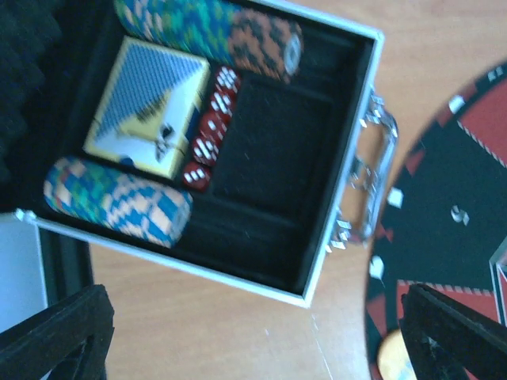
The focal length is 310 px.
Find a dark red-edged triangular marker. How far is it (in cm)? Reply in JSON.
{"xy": [413, 162], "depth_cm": 25.0}
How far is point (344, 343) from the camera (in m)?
0.241
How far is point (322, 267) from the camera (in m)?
0.245
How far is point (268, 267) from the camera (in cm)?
23.0
